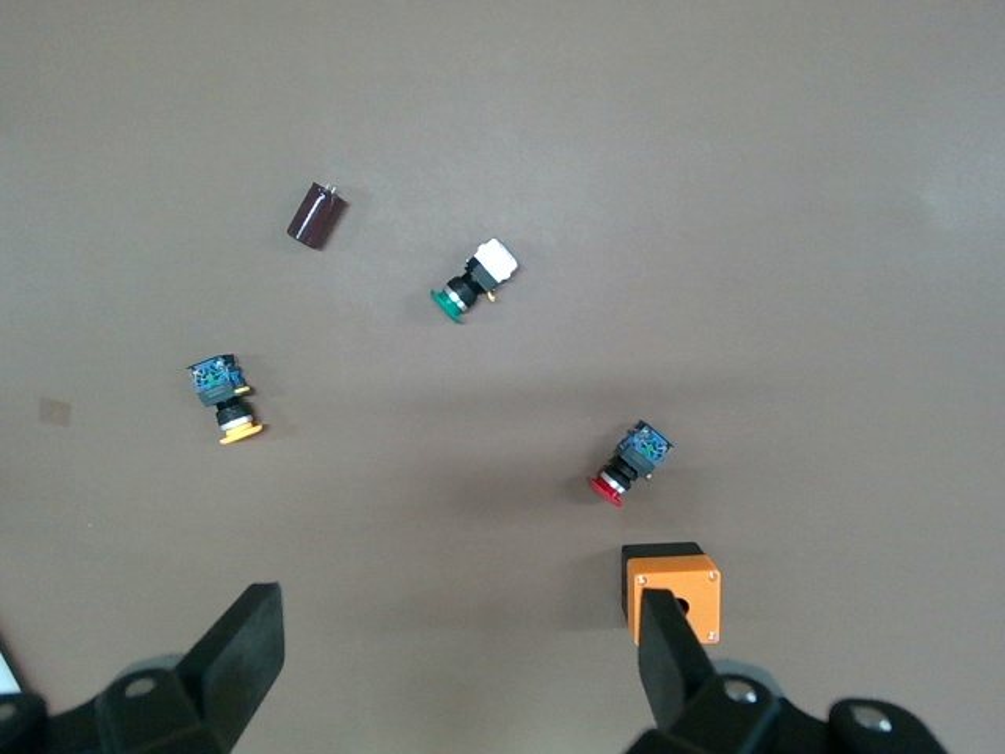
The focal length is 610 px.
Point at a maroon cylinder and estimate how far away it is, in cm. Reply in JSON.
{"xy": [319, 212], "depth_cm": 52.6}
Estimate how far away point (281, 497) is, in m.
0.590
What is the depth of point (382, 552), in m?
0.599
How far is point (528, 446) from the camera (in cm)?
58.3
